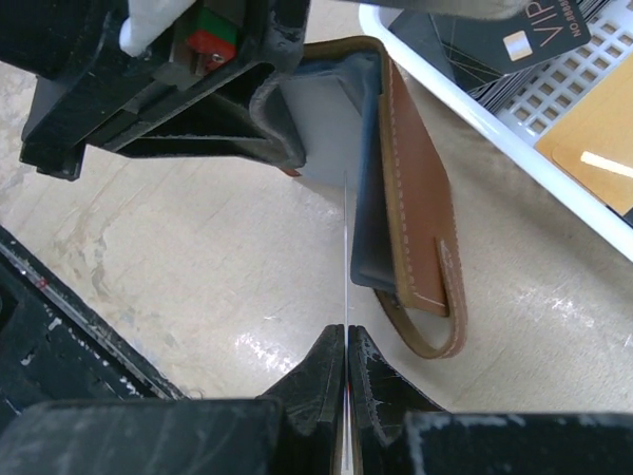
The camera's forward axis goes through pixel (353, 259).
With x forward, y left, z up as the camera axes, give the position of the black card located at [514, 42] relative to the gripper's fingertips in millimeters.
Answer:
37, -67, 114
